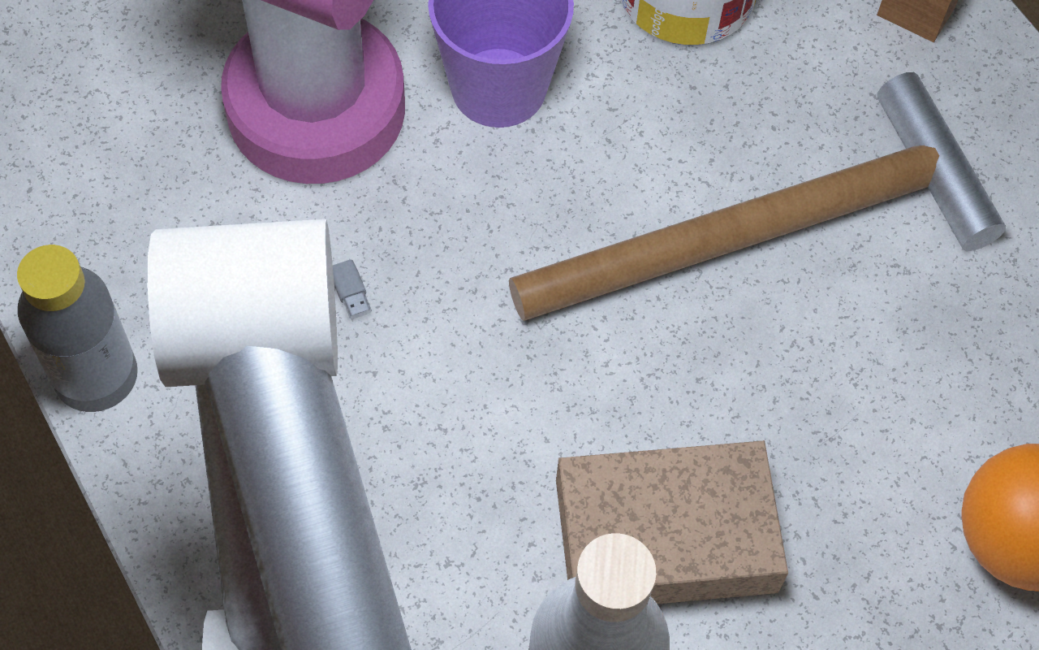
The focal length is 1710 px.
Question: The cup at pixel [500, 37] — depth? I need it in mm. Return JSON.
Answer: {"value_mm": 1028}

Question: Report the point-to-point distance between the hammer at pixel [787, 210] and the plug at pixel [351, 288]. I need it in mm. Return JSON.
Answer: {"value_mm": 249}

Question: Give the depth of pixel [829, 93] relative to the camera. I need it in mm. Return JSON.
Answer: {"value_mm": 1032}

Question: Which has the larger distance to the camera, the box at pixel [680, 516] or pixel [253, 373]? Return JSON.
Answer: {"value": "box at pixel [680, 516]"}

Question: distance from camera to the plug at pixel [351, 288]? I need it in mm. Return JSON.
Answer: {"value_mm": 955}

